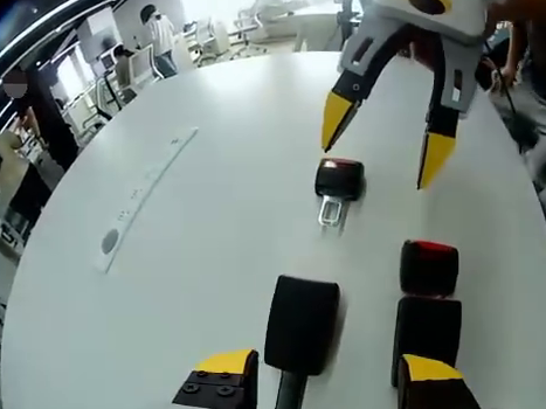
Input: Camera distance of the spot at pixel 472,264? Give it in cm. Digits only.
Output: 17.2
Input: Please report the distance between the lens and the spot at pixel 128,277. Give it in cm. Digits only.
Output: 26.0
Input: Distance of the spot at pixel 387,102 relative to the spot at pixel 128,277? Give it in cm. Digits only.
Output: 46.6
